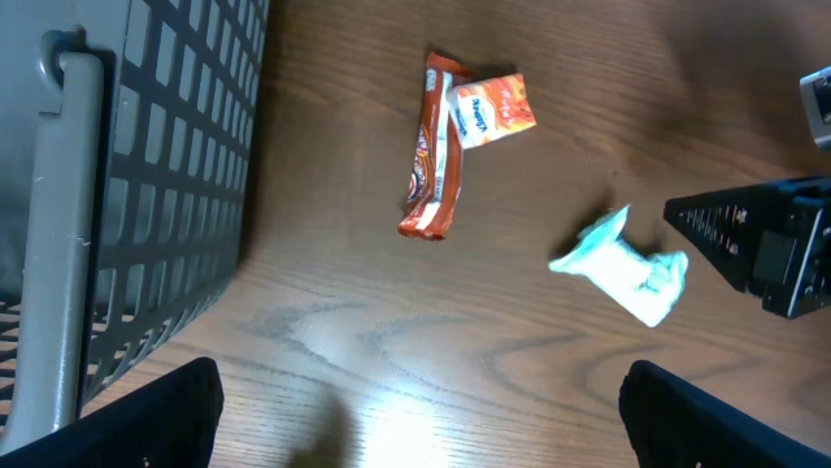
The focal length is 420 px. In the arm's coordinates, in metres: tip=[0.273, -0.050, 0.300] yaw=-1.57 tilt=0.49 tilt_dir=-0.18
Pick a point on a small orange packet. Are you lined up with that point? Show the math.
Small orange packet: at (491, 115)
Where the gripper would land: (387, 277)
Offset right in the picture: about 0.087 m
Offset up in the picture: about 0.144 m
Picture right, in the arm's axes = (cos(yaw), sin(yaw)) = (cos(-1.57), sin(-1.57)) = (0.001, -1.000)
Picture up, in the arm's axes = (-sin(yaw), cos(yaw)) = (1.000, 0.001)
Move = offset right * picture right + offset up * picture up = 0.087 * (0.001, -1.000) + 0.144 * (1.000, 0.001) = (0.144, -0.087) m
New position = tip + move = (0.273, -0.050) + (0.144, -0.087) = (0.417, -0.137) m
Distance to move = sqrt(0.144^2 + (-0.087)^2) = 0.168 m
Lined up (within 0.02 m)? 0.168 >= 0.02, so no
